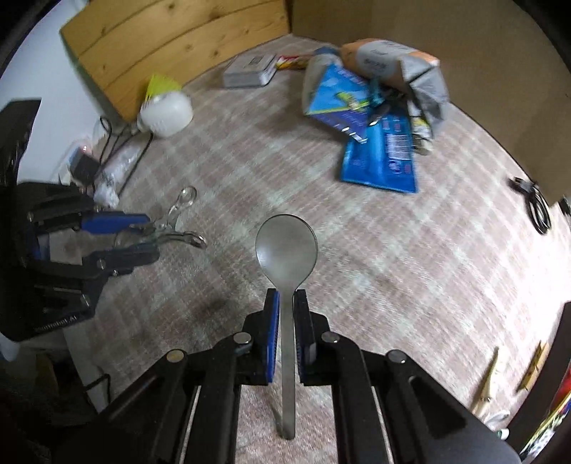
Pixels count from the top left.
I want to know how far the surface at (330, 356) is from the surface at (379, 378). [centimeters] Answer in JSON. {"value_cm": 2.1}
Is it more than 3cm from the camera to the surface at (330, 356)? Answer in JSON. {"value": true}
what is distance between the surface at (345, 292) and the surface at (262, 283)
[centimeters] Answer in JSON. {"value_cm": 6.1}
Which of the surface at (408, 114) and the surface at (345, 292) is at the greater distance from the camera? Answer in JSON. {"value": "surface at (408, 114)"}
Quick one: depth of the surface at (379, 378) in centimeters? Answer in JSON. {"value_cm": 6.2}
